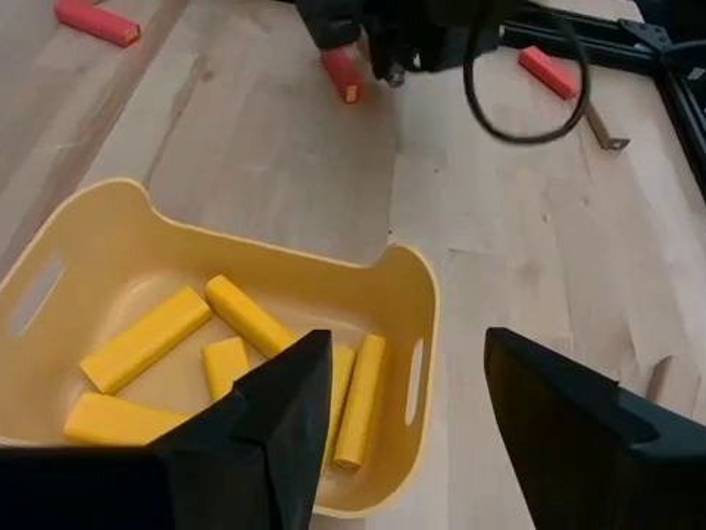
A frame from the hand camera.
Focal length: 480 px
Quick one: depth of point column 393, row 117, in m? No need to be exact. Depth: 0.44 m.
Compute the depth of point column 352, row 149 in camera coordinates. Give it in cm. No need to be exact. Point column 352, row 149 sits about 41 cm away.
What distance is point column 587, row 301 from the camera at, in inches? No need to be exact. Depth: 14 in.
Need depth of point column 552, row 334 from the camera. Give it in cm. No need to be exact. About 33 cm from the camera.
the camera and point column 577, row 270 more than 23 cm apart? Yes
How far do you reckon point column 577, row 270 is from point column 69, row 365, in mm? roughly 356 mm
